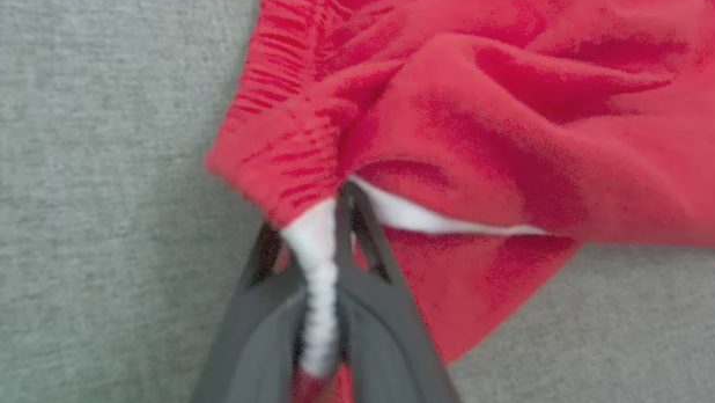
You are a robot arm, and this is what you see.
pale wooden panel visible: False
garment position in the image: [491, 14]
